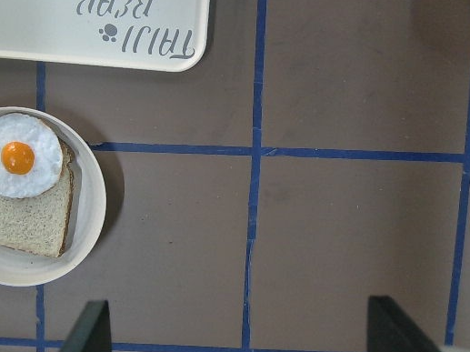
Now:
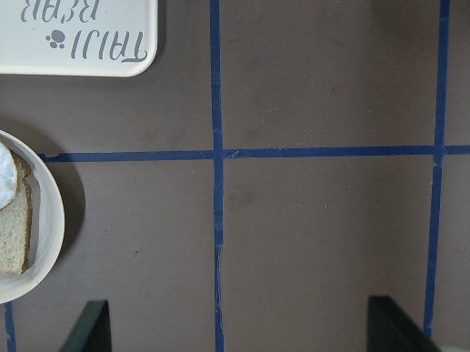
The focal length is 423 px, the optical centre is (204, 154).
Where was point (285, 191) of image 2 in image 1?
[318, 190]
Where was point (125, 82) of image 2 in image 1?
[171, 77]
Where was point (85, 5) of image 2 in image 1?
[139, 3]
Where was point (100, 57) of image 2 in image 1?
[149, 52]
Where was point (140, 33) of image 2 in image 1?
[189, 31]
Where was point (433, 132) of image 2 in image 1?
[463, 141]
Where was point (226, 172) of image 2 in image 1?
[263, 169]
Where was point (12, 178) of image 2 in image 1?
[57, 163]
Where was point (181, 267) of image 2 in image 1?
[213, 260]
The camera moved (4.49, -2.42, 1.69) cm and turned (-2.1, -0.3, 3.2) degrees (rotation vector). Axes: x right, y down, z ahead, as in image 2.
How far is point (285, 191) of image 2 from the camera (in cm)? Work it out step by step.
In image 1: (318, 190)
Lens distortion: small
Corrected for the turn = (318, 190) rotated by (2.1, 0.3, -3.2) degrees = (322, 168)
Disparity in x = 322 − 285 = 37 px
Pixels from centre = 322 − 204 = 118 px
Depth = (focal length × move right − pixels from centre × move ahead) ÷ disparity = (423 × 4.49 − 118 × 1.69) ÷ 37 = (1899.27 − 199.42) ÷ 37 = 1699.85 ÷ 37 = 45.9 cm
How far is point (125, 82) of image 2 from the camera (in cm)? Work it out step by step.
In image 1: (171, 77)
Lens distortion: small
Corrected for the turn = (171, 77) rotated by (2.1, 0.3, -3.2) degrees = (168, 63)
Disparity in x = 168 − 125 = 43 px
Pixels from centre = 168 − 204 = -36 px
Depth = (focal length × move right − pixels from centre × move ahead) ÷ disparity = (423 × 4.49 − (-36) × 1.69) ÷ 43 = (1899.27 − (-60.84)) ÷ 43 = 1960.11 ÷ 43 = 45.6 cm
